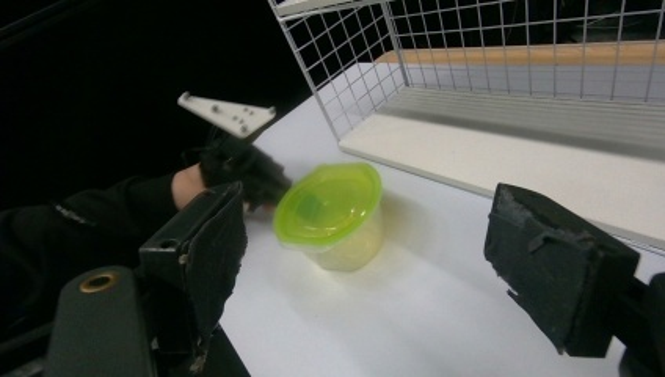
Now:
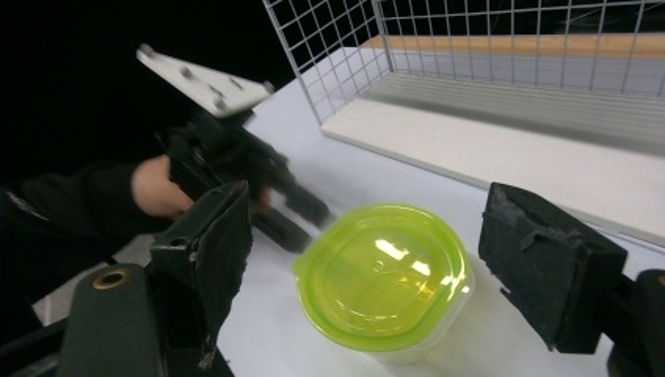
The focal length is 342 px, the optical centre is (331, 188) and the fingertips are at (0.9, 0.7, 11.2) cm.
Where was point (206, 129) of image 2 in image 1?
[231, 148]
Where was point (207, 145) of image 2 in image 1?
[233, 160]
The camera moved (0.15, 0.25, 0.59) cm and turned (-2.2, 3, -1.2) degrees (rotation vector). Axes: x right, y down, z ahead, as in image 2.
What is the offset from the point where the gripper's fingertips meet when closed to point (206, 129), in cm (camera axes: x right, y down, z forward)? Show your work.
Match in image 1: (231, 148)
Lens distortion: small
Corrected for the turn = (231, 148) rotated by (2.2, -3, 1.2) degrees = (212, 131)
Shift in x = 212 − 206 = 6 px, too small to triangulate
Depth by eye ≈ 25.6 cm
Right of the camera = (x − centre x) × depth / focal length = (206 − 331) × 25.6 / 342 = -9.4 cm
Down from the camera = (y − centre y) × depth / focal length = (129 − 188) × 25.6 / 342 = -4.4 cm
Offset = (right, down, depth) − fingertips = (-9.4, -4.4, 25.6) − (0.9, 0.7, 11.2) = (-10.3, -5.1, 14.4) cm
If I closed now, would that point be between the fingertips? no
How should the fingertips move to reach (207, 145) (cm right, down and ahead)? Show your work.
Match in image 1: (233, 160)
Lens distortion: small
Corrected for the turn = (233, 160) rotated by (2.2, -3, 1.2) degrees = (214, 144)
Shift in x = 214 − 207 = 7 px, too small to triangulate
Depth by eye ≈ 26.5 cm
Right of the camera = (x − centre x) × depth / focal length = (207 − 331) × 26.5 / 342 = -9.6 cm
Down from the camera = (y − centre y) × depth / focal length = (145 − 188) × 26.5 / 342 = -3.3 cm
Offset = (right, down, depth) − fingertips = (-9.6, -3.3, 26.5) − (0.9, 0.7, 11.2) = (-10.5, -4.0, 15.3) cm
If I closed now, would that point be between the fingertips? no
